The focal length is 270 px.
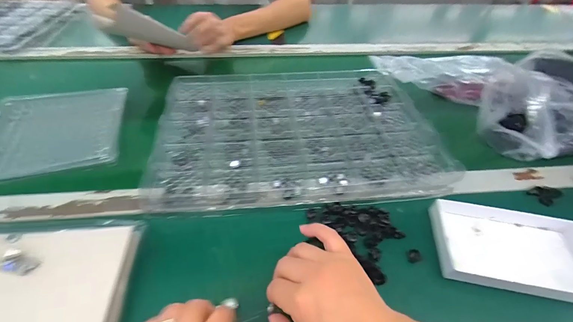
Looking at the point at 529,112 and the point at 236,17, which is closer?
the point at 529,112

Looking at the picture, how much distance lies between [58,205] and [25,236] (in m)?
0.062

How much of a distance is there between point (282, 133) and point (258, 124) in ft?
0.155

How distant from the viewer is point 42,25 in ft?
2.371

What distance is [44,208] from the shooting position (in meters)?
0.365

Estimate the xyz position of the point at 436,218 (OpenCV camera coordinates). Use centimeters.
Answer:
(19.5, 7.5, 35.9)

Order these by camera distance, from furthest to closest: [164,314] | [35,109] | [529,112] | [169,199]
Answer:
[35,109] > [529,112] > [169,199] > [164,314]

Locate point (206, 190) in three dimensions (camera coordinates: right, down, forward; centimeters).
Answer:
(-11.0, 4.1, 37.5)

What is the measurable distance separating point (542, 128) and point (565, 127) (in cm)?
15.8

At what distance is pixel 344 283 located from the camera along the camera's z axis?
0.214m

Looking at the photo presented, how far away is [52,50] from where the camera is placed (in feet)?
2.230

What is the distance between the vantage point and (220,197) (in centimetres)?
37.7

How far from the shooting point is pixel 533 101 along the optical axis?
1.289 ft

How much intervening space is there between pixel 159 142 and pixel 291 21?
59.5cm

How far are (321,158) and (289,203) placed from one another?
0.089m

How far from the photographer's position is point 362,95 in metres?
0.551

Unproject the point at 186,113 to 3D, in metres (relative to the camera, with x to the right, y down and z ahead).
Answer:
(-0.180, -0.085, 0.491)

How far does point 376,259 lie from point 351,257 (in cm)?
11.6

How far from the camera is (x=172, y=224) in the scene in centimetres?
36.3

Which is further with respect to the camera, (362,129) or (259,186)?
(362,129)

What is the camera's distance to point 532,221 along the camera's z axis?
0.366 meters

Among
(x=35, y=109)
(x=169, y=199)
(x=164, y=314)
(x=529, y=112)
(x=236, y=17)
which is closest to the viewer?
(x=164, y=314)
